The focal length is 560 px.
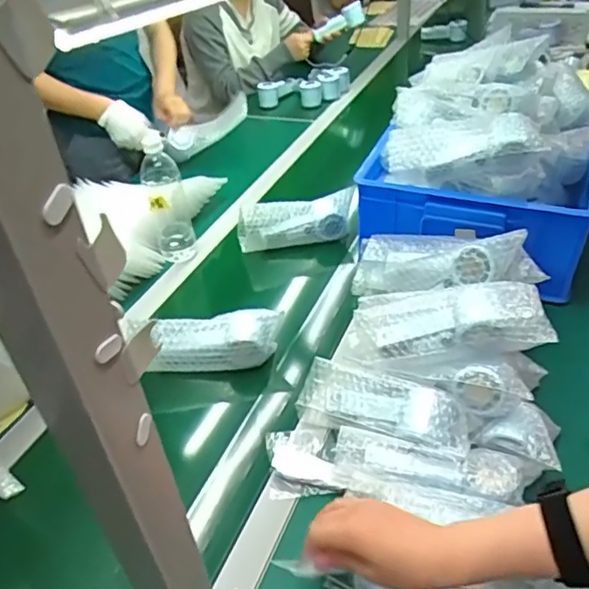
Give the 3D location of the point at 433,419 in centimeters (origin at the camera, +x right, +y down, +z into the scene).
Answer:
(14.7, 13.3, 59.2)

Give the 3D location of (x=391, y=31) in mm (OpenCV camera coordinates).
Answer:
(345, -938, 1996)

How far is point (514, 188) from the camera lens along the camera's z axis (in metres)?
0.801

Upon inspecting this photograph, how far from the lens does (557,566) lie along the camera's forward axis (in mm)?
394

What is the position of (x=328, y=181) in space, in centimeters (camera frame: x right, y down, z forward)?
(10.8, -36.4, 179.6)

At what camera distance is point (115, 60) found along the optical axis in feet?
4.007

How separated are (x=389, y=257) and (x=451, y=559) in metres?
0.469

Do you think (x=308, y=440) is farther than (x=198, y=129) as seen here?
No

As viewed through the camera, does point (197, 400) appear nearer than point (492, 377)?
No

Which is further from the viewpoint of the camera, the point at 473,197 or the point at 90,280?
the point at 473,197

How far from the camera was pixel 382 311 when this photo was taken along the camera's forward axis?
0.664 meters

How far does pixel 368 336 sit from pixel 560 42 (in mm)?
1229

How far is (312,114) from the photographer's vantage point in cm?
149.7

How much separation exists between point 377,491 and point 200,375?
0.357 metres

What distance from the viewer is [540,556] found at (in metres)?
0.399

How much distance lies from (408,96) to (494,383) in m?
0.500

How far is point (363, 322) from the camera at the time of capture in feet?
2.187

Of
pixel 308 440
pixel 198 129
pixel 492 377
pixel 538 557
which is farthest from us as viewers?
pixel 198 129

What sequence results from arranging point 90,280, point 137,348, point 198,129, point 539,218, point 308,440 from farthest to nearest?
point 198,129 > point 539,218 > point 308,440 > point 137,348 > point 90,280

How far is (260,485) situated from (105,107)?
0.913 meters

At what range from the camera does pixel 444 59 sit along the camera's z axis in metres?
1.012

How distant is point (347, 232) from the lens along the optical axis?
103.1cm

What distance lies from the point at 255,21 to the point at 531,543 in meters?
1.668
